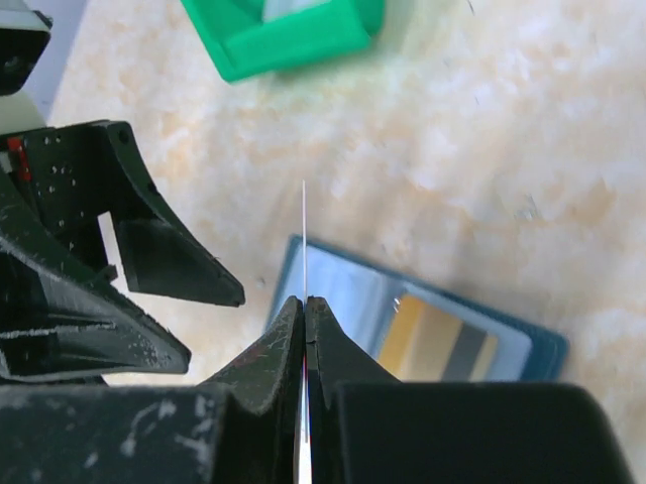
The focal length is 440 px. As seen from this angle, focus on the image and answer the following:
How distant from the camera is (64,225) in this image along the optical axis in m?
0.216

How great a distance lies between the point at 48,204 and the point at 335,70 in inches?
7.37

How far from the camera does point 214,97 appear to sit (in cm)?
36.6

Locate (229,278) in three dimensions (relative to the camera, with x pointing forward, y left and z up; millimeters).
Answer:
(240, 51, -20)

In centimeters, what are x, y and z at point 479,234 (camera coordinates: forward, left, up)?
(21.0, -7.5, 0.4)

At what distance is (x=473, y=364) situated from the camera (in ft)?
0.617

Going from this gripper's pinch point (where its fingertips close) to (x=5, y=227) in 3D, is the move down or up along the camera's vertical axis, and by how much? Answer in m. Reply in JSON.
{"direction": "up", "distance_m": 0.027}

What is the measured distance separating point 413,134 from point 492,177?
5.3cm

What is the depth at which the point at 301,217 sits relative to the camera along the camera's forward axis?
283 mm

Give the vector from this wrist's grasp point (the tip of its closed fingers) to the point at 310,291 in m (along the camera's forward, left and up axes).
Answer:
(0.104, 0.002, -0.007)

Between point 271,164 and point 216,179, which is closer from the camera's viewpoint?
point 271,164

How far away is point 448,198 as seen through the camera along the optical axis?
223mm

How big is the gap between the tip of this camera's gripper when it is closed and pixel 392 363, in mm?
87

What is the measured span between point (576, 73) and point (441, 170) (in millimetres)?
73

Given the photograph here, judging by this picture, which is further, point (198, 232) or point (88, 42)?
point (88, 42)

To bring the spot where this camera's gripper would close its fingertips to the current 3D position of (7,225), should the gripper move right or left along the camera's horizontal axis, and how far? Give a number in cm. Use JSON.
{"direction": "left", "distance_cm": 11.5}

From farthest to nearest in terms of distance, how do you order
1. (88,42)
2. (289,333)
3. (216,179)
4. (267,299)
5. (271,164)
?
1. (88,42)
2. (216,179)
3. (271,164)
4. (267,299)
5. (289,333)

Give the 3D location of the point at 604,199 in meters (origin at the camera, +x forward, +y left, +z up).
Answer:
(0.181, -0.117, 0.018)

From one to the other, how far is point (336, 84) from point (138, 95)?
0.878ft

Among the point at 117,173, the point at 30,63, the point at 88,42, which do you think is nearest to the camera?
the point at 30,63

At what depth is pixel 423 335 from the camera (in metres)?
0.208

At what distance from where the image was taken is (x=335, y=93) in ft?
0.931

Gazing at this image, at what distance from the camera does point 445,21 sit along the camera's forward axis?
0.242 meters

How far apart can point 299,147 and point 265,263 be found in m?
0.081

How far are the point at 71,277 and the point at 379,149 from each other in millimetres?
171

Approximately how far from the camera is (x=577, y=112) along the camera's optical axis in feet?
0.632
